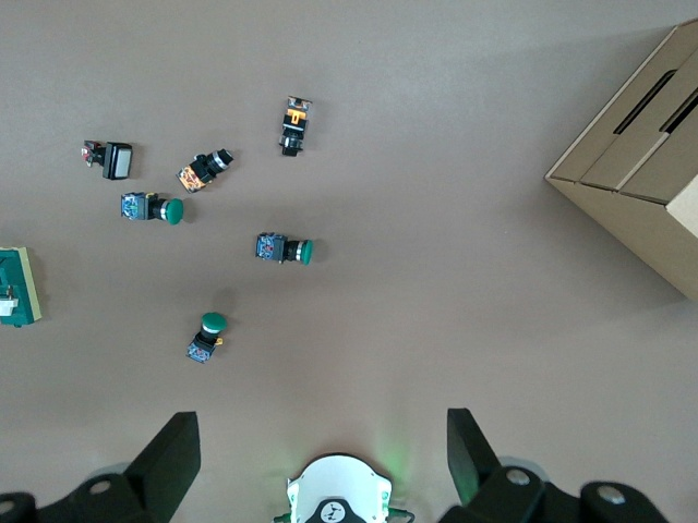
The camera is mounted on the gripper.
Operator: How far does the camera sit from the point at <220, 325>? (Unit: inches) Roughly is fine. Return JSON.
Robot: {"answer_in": 26}
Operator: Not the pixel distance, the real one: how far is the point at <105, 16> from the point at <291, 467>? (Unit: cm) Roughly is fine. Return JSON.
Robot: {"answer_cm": 76}
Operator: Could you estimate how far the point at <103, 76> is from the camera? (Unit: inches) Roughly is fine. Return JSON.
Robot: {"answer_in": 22}
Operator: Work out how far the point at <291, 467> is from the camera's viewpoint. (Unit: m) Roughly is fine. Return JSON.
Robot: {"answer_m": 0.76}
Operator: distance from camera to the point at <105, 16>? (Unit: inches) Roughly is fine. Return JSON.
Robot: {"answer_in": 22}
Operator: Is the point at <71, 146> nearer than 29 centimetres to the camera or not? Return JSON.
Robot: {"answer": false}
